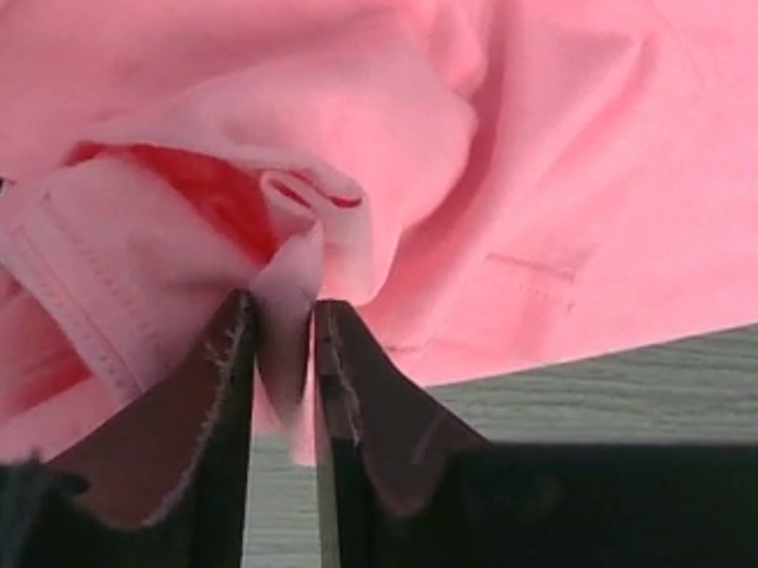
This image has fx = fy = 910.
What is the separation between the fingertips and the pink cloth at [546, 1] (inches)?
About 4.2 inches.

